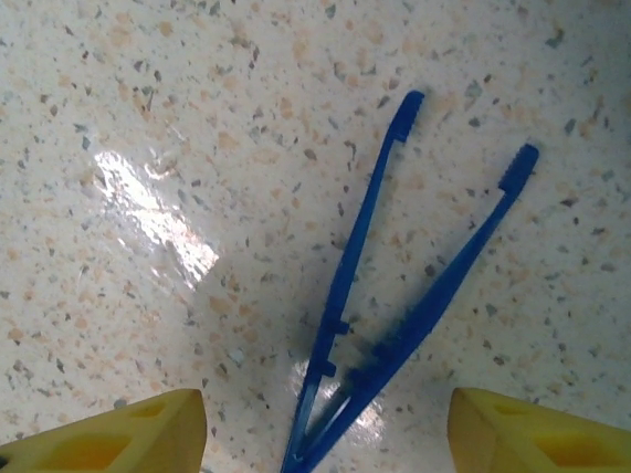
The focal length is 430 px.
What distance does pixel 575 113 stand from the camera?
0.086 meters

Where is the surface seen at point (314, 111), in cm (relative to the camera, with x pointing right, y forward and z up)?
(0.0, 9.2, 2.6)

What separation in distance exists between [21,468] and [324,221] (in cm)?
6.7

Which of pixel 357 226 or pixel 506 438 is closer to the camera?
pixel 506 438

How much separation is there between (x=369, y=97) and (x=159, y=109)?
4.5cm

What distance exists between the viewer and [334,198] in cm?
9.5

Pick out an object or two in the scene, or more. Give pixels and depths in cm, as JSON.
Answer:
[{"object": "counter", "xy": [132, 113], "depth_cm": 9.6}]

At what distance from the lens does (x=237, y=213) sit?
98 millimetres

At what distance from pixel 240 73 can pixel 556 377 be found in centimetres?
9.8

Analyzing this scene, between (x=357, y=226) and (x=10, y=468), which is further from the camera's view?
(x=357, y=226)

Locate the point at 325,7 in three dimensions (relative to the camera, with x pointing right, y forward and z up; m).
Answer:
(0.002, 0.088, 0.046)

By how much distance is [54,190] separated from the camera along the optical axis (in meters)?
0.101

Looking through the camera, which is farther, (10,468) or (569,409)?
(569,409)

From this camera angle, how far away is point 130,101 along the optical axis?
9.6 cm

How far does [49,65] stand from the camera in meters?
0.096

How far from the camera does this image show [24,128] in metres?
0.099

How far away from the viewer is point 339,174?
3.69 inches

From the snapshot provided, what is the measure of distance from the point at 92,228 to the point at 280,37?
61 mm
